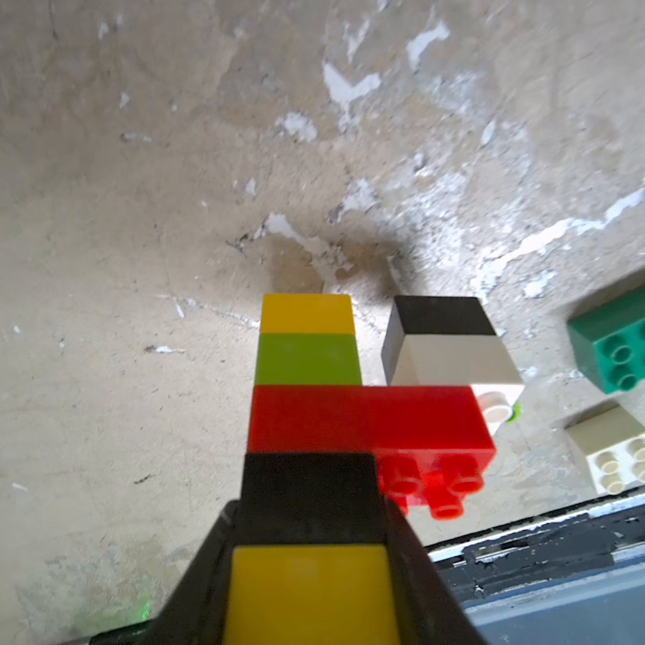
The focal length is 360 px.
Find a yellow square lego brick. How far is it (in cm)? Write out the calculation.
Pixel: (309, 594)
Edge pixels: (229, 595), (392, 595)
Apparent size = 392 − 229 = 163 px
Real size ≈ 3.1 cm
Distance = focal length × real size ÷ apparent size = 360 × 3.1 ÷ 163 = 6.8 cm
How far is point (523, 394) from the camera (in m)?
0.19
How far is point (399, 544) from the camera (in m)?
0.08
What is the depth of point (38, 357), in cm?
17.8
